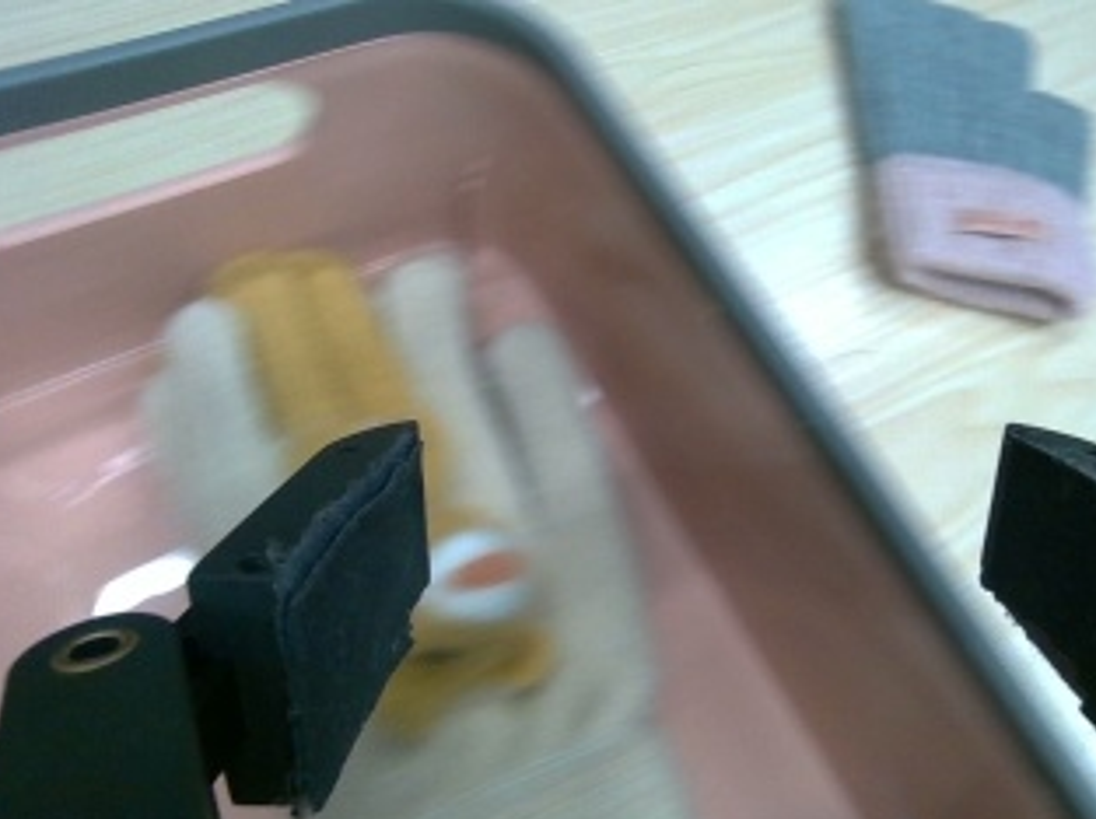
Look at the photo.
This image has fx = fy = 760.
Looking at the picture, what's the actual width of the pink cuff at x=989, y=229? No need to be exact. roughly 3 inches
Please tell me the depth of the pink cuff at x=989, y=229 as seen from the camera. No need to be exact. roughly 10 inches
